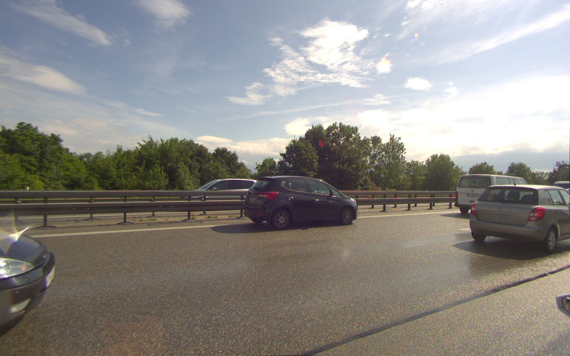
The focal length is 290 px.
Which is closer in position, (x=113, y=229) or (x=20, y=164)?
(x=113, y=229)

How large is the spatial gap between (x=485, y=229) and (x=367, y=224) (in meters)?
3.58

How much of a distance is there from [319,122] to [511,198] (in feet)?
147

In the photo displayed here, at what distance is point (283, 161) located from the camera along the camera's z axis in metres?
42.6

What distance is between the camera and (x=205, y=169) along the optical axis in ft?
189

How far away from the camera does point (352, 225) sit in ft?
31.6

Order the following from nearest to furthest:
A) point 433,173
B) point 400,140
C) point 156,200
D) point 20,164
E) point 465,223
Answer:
point 465,223, point 156,200, point 20,164, point 400,140, point 433,173

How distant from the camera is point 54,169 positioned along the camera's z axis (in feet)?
157

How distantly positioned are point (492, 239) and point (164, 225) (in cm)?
910

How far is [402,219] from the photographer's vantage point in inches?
438

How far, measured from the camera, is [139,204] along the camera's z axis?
938 centimetres

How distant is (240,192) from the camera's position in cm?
888

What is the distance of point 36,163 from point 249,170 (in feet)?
110

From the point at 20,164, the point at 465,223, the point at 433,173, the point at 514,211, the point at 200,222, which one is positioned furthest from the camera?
the point at 433,173

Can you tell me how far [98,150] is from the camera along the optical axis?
73.4 meters

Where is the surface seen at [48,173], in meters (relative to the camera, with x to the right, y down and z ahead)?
(-37.67, -1.09, 46.15)

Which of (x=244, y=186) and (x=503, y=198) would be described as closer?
(x=503, y=198)

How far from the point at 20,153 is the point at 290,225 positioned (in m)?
52.9

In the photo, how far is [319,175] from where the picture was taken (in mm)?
44480

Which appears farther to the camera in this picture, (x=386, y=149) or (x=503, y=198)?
(x=386, y=149)

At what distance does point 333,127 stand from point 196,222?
141ft

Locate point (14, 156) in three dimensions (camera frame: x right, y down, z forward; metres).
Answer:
(-35.70, -2.99, 38.23)

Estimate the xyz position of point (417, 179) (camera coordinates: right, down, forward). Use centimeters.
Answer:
(3258, -4, 7305)
